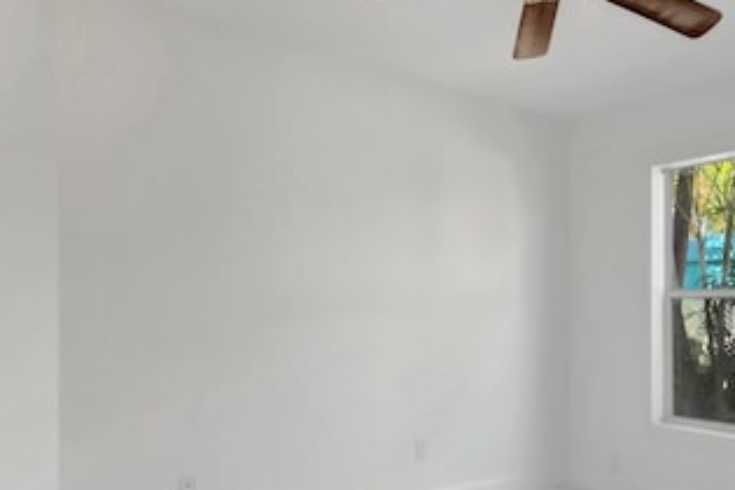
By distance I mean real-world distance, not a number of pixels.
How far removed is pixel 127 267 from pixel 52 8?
101cm

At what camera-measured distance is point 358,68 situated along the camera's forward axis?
380cm

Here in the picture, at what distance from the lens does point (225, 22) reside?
3377 millimetres

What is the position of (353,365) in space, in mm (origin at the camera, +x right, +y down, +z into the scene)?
(-52, 632, 3678)

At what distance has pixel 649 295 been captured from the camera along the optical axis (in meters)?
3.90

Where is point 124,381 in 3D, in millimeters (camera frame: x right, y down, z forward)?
(-969, 582, 3130)

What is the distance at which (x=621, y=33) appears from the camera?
3.08m

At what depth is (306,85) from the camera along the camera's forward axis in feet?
12.0

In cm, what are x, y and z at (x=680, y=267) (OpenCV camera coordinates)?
(188, 12, 391)

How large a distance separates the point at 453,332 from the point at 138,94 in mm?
1964

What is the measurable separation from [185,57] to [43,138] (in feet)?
2.29

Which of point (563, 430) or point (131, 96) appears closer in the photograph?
point (131, 96)

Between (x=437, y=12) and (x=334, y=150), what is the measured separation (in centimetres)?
95

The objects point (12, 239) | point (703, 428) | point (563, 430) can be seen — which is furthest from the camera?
point (563, 430)

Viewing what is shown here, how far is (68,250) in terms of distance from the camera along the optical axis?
3062mm

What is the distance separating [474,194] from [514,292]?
66 cm

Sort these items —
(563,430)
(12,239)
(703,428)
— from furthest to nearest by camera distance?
1. (563,430)
2. (703,428)
3. (12,239)

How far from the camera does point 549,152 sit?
448cm

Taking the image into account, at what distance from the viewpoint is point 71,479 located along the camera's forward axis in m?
2.99

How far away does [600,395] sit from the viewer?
13.6ft

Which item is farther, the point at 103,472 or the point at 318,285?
the point at 318,285

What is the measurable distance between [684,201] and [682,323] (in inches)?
28.8

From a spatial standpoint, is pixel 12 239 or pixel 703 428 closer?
pixel 12 239
